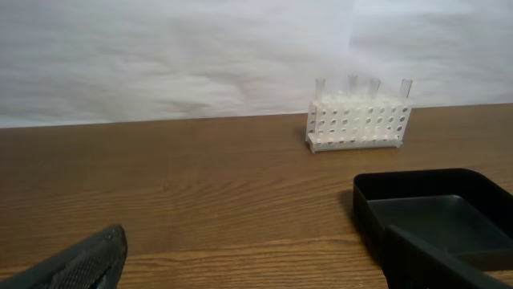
**Question:** By how much should the gripper move forward to bring its tips level with the black tray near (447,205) (cm)? Roughly is fine.
**Answer:** 23

**Question:** Lateral shift needed to align the end effector with the black tray (cm)? Roughly is fine. Count left as positive.
**Answer:** -26

